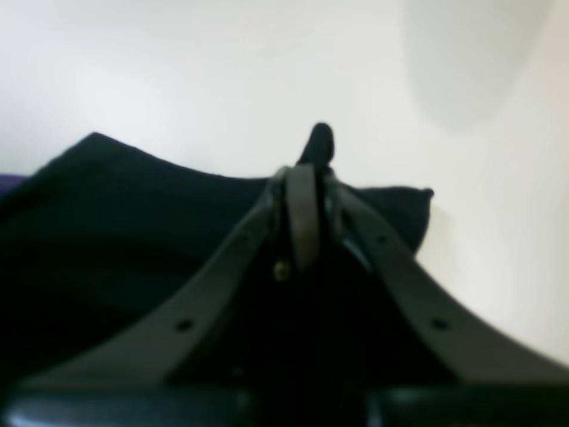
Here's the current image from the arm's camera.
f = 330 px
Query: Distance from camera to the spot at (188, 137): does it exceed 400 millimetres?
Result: No
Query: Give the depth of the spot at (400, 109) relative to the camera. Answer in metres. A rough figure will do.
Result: Seen from the camera, the spot at (400, 109) lies at a depth of 0.23 metres.
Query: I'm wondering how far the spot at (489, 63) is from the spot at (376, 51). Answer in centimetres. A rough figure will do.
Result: The spot at (376, 51) and the spot at (489, 63) sit about 9 centimetres from each other.
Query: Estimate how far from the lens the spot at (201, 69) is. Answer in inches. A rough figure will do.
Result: From where the picture was taken, the spot at (201, 69) is about 9 inches away.
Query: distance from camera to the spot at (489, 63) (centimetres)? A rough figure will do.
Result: The spot at (489, 63) sits 23 centimetres from the camera.
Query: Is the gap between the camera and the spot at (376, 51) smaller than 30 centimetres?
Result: Yes
